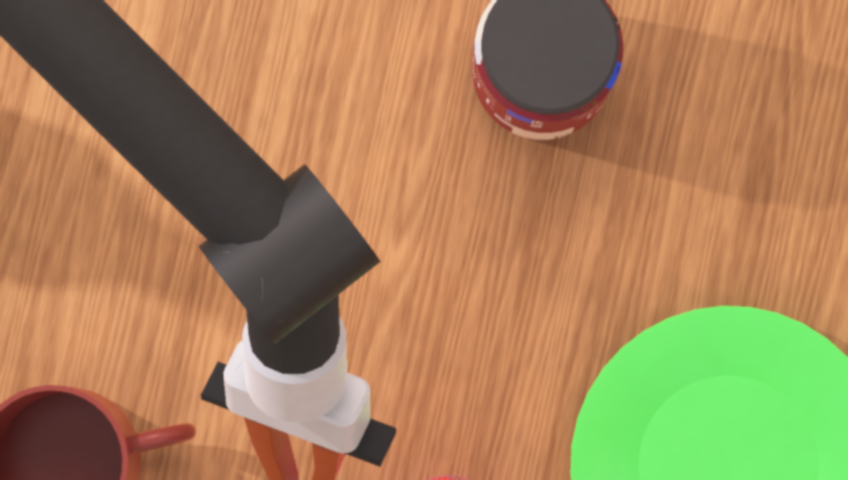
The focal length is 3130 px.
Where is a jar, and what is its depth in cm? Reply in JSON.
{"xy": [546, 64], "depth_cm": 168.5}
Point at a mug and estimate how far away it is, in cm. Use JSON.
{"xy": [74, 437], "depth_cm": 179.7}
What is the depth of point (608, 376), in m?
1.787
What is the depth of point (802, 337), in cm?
178.9
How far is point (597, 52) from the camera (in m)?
1.685
